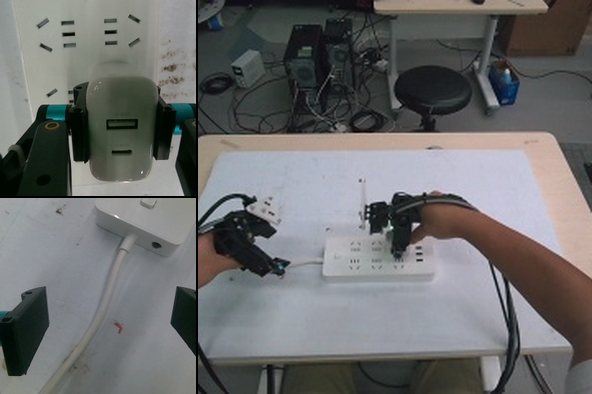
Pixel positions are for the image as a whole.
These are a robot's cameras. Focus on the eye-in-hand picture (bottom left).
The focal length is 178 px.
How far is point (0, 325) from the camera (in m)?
0.07
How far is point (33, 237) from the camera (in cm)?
18.8
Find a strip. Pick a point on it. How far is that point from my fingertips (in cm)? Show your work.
Where the fingertips would meet: pixel (110, 307), depth ≈ 11.4 cm
Strip: pixel (150, 220), depth ≈ 15.1 cm
Forward = object depth − fingertip depth = 15.1 − 11.4 = 3.7 cm
Right of the fingertips ≈ 3.8 cm
Down from the fingertips ≈ -7.2 cm
Straight-line distance = √(forward² + right² + down²) = √(3.7² + 3.8² + (-7.2)²) = 8.9 cm
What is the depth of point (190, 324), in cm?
9.3
